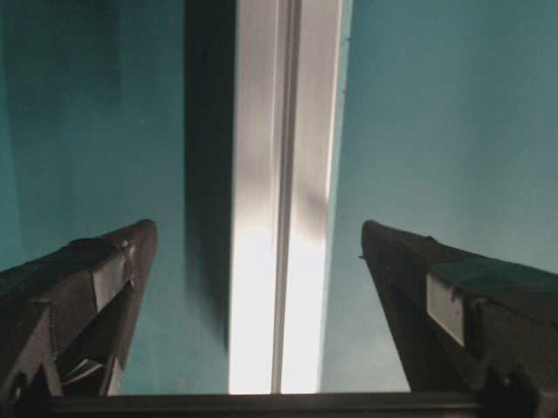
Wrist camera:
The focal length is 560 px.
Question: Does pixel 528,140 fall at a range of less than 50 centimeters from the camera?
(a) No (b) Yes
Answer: b

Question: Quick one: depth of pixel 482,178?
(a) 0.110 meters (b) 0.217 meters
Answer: b

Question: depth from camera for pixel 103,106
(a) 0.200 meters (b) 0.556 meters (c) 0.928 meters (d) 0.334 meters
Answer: a

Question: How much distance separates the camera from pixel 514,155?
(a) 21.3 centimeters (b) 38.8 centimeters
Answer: a

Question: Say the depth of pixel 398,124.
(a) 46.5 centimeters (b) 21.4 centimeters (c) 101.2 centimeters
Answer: b

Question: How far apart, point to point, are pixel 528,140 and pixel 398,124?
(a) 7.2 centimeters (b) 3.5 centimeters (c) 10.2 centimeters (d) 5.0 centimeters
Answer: d

